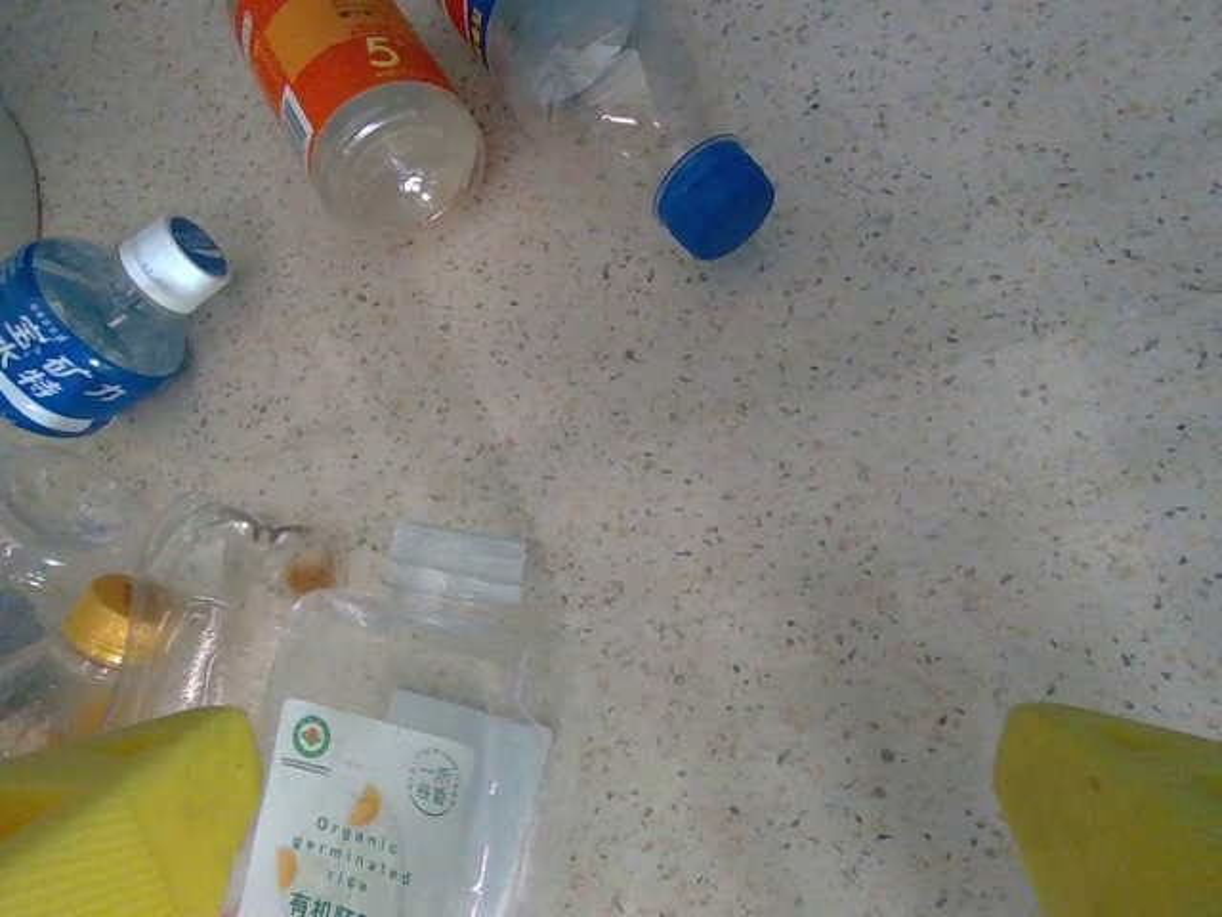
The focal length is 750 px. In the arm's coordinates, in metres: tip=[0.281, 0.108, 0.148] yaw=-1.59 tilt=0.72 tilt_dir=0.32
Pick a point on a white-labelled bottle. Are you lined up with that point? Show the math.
White-labelled bottle: pixel (365, 782)
Spot straight below the gripper: (755, 676)
Gap right in the picture ≈ -0.097 m
Gap up in the picture ≈ -0.025 m
Picture right, in the arm's axes = (cos(yaw), sin(yaw)) = (cos(-1.59), sin(-1.59)) = (-0.019, -1.000)
Picture up, in the arm's axes = (-sin(yaw), cos(yaw)) = (1.000, -0.019)
Move = gap right × picture right + gap up × picture up = -0.097 × (-0.019, -1.000) + (-0.025) × (1.000, -0.019) = (-0.023, 0.097) m
Target = tip + move = (0.281, 0.108) + (-0.023, 0.097) = (0.258, 0.205) m
Length of the move = √((-0.023)² + 0.097²) = 0.100 m
Lined up (within 0.02 m)? 0.100 ≥ 0.02, so no
